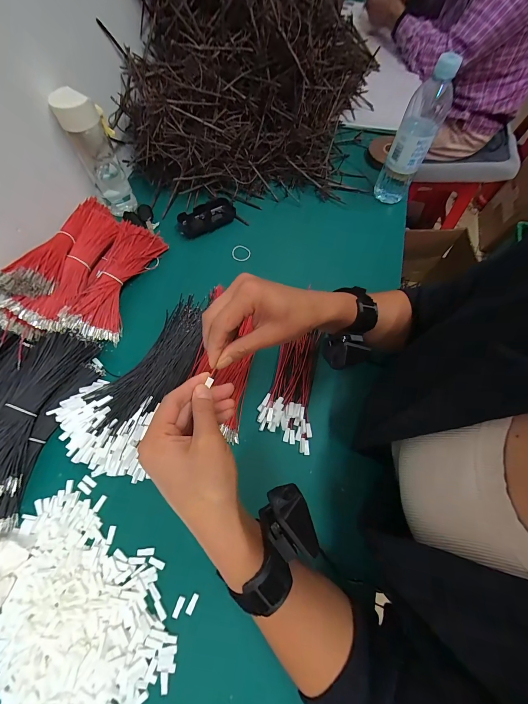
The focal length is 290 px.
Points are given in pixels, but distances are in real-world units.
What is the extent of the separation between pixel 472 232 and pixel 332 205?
1.871 meters

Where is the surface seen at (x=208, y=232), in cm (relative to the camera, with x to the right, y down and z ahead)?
(-11.0, -23.7, 57.4)

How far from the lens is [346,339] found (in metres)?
0.339

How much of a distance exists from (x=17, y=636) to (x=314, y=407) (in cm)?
41.6

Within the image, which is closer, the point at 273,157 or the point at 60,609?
the point at 60,609

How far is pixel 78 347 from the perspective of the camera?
16.45 inches

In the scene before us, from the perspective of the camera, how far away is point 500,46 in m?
0.862

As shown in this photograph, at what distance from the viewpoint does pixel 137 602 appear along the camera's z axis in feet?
1.079

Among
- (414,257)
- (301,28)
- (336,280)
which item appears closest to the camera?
(301,28)

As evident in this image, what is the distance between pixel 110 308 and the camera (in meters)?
0.463

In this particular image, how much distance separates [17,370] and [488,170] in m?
1.602

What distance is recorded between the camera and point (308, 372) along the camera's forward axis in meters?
0.435

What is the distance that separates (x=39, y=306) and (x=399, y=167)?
0.679 meters

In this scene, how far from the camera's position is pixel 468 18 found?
2.704ft

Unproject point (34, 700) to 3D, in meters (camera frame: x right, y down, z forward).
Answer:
(-0.232, 0.352, 0.291)

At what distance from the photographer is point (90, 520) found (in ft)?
1.196

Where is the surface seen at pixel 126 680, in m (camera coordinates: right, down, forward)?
(-0.144, 0.345, 0.303)

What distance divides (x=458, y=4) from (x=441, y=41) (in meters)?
0.102

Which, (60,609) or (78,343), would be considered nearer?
(60,609)

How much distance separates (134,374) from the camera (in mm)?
430

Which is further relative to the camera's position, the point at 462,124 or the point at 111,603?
the point at 462,124

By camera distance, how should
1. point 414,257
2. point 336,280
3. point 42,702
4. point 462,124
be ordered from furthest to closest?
1. point 414,257
2. point 462,124
3. point 336,280
4. point 42,702

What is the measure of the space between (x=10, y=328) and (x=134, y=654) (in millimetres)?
451
